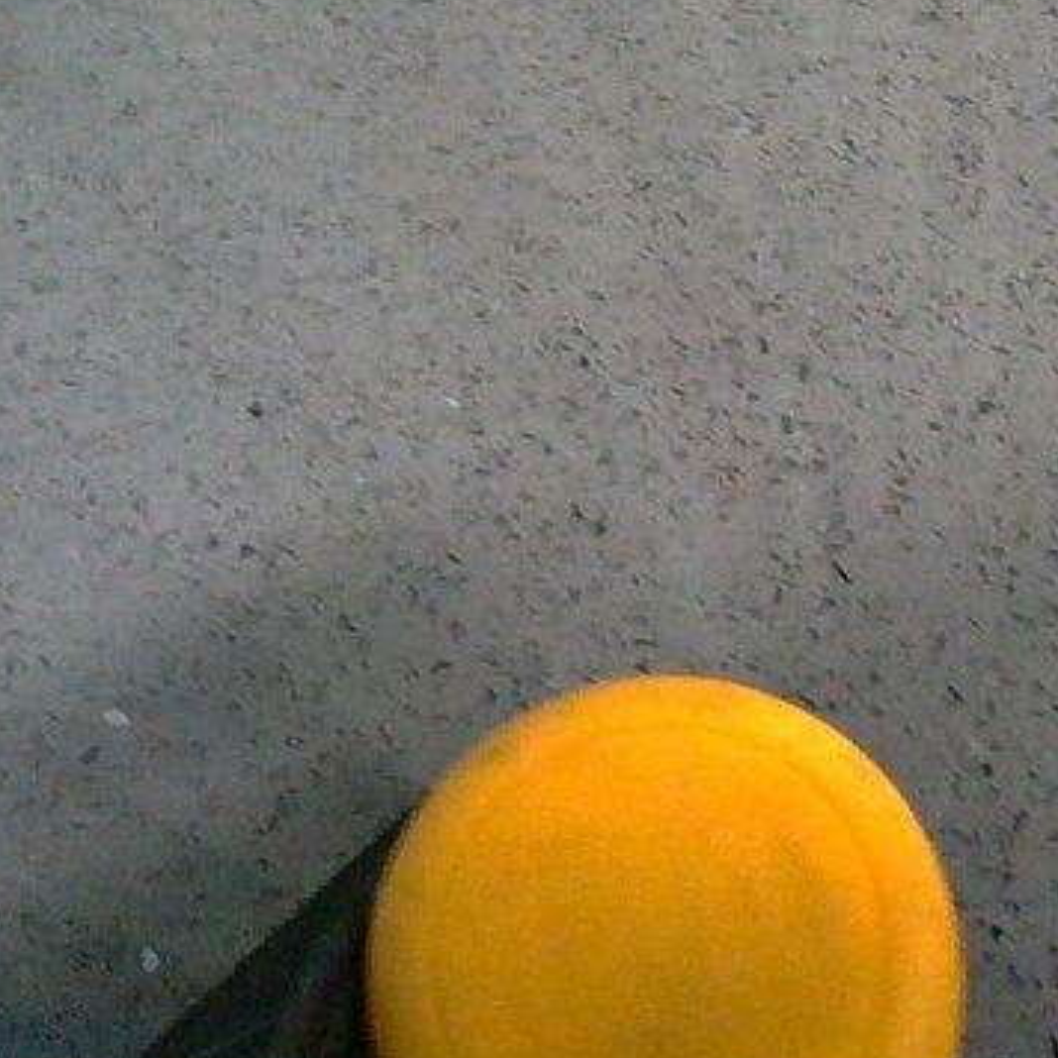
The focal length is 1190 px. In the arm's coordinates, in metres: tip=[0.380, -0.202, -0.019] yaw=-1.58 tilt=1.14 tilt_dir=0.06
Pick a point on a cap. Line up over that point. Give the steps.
Cap: pixel (664, 970)
Where the gripper would land: (786, 837)
Gap right in the picture ≈ -0.007 m
Gap up in the picture ≈ -0.018 m
Picture right, in the arm's axes = (cos(yaw), sin(yaw)) = (cos(-1.58), sin(-1.58)) = (-0.009, -1.000)
Picture up, in the arm's axes = (-sin(yaw), cos(yaw)) = (1.000, -0.009)
Move = gap right × picture right + gap up × picture up = -0.007 × (-0.009, -1.000) + (-0.018) × (1.000, -0.009) = (-0.018, 0.007) m
Target = tip + move = (0.380, -0.202) + (-0.018, 0.007) = (0.362, -0.195) m
Distance to move = √((-0.018)² + 0.007²) = 0.019 m
Lined up already (within 0.02 m)? 0.019 < 0.02, so yes
